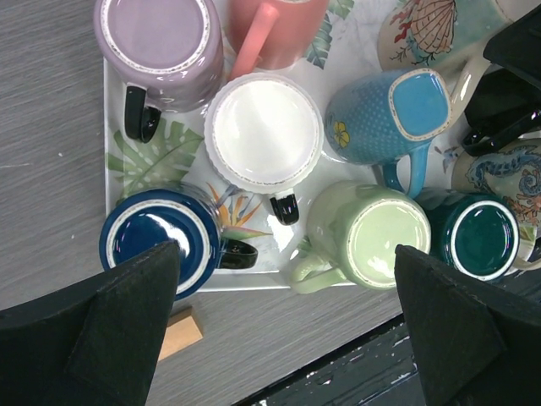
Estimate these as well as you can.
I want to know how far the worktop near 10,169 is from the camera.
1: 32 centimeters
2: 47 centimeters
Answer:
1
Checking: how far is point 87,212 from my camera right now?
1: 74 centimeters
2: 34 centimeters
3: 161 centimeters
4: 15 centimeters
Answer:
2
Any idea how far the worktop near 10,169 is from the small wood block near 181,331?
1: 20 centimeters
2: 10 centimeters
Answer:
1
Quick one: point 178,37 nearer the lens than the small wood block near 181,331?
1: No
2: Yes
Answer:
2
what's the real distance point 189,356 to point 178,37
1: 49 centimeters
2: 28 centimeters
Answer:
2
